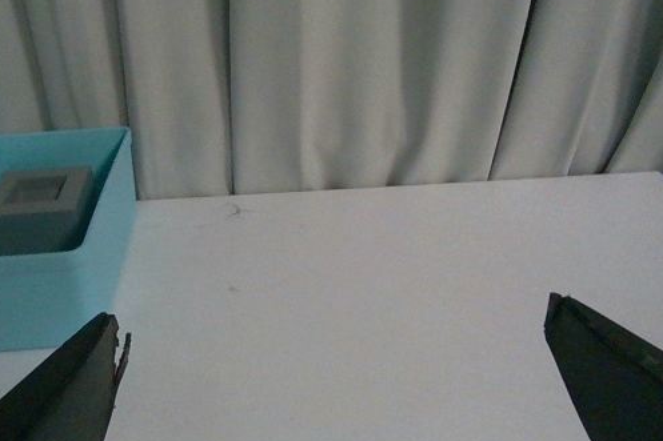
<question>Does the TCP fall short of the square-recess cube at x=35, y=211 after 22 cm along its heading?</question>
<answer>yes</answer>
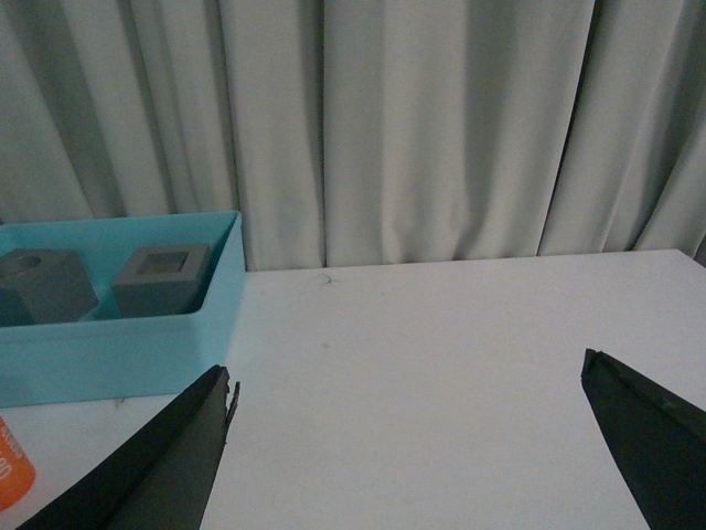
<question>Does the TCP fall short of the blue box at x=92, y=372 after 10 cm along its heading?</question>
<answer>yes</answer>
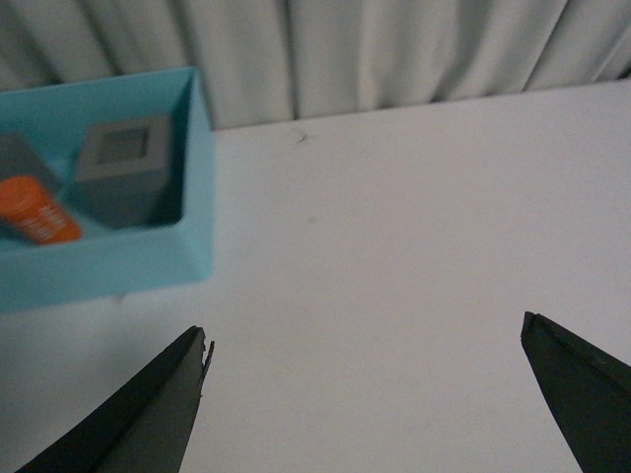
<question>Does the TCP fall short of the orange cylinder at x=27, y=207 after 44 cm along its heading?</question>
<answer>no</answer>
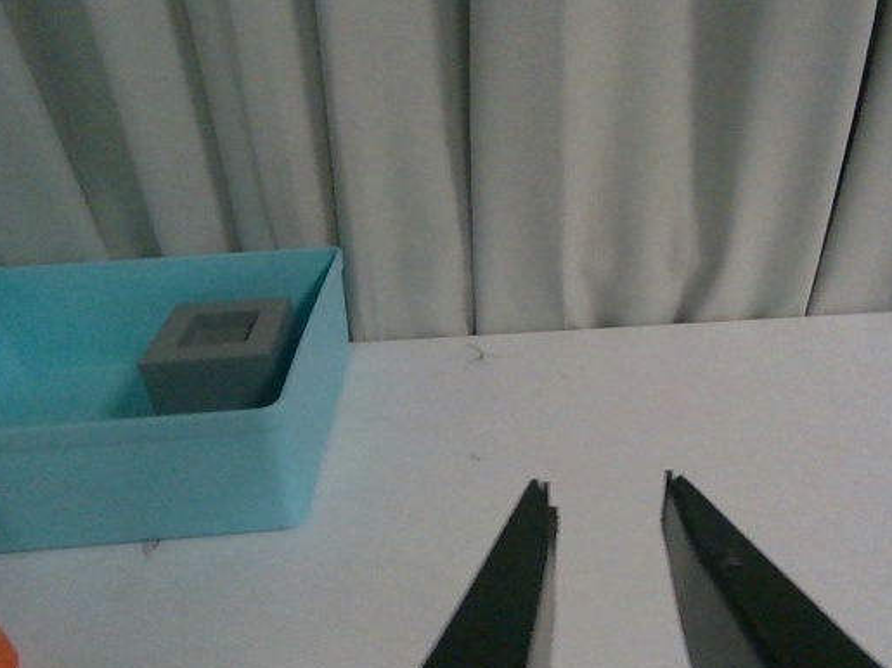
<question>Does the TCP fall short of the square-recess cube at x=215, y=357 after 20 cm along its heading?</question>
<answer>yes</answer>
